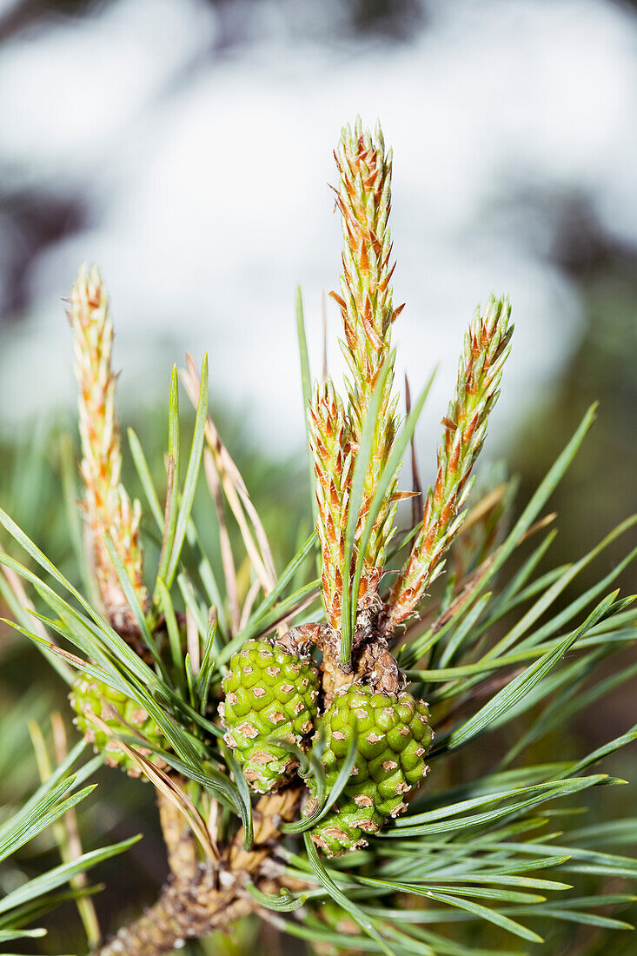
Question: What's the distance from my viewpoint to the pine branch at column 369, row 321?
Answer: 15.5 cm

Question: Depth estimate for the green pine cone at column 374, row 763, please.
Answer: 17.0 cm

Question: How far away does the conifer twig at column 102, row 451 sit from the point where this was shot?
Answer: 19.3 cm

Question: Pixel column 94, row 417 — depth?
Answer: 19.0 cm

